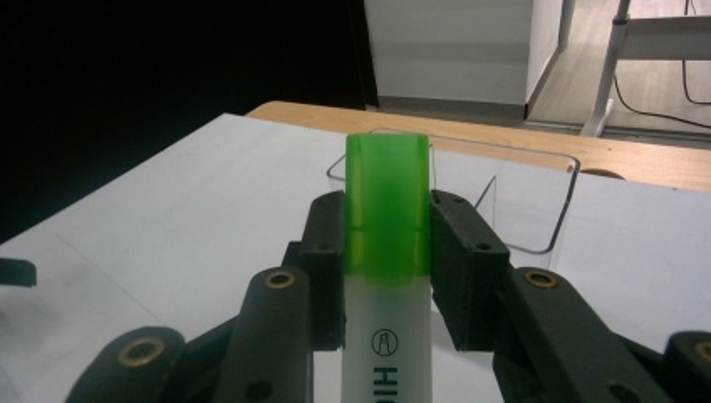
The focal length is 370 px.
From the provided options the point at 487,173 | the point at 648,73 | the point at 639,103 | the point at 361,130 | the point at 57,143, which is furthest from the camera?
the point at 648,73

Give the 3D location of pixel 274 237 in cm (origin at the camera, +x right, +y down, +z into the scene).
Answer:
(-7.5, 3.3, 34.1)

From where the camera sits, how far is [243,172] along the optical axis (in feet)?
1.444

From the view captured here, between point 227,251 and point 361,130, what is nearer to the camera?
point 227,251

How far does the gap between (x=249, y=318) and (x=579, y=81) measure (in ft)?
6.883

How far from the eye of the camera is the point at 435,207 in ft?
0.300

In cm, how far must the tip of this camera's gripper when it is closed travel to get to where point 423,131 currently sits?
37.8

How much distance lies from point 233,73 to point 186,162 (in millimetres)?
815

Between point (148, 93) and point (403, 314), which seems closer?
point (403, 314)

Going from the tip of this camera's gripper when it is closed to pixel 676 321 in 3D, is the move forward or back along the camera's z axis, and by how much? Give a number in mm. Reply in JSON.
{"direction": "forward", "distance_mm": 102}

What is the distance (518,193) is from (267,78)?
1.260m

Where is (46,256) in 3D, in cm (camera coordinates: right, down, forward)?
(-32.5, 5.7, 38.1)

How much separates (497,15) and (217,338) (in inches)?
63.32

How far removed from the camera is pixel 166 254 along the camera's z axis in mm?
352

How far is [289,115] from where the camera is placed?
589 millimetres

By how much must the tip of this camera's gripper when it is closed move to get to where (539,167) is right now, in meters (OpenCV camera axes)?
(0.098, -0.029, 0.097)

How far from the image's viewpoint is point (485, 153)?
0.227 metres

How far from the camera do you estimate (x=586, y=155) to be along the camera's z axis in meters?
0.369

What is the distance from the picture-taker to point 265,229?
0.353m

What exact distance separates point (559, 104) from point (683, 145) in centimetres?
48.1

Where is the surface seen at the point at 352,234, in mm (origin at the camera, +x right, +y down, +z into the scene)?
(0, 8, 94)

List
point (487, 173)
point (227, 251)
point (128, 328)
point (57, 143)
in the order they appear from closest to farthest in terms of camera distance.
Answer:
1. point (487, 173)
2. point (128, 328)
3. point (227, 251)
4. point (57, 143)

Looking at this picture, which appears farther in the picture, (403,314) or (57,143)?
(57,143)

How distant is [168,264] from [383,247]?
312mm

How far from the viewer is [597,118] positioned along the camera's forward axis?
1.378 m

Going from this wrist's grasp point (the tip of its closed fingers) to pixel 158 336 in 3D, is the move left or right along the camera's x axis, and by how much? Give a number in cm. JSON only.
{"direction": "left", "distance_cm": 4.1}

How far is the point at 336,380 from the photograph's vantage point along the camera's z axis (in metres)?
0.226
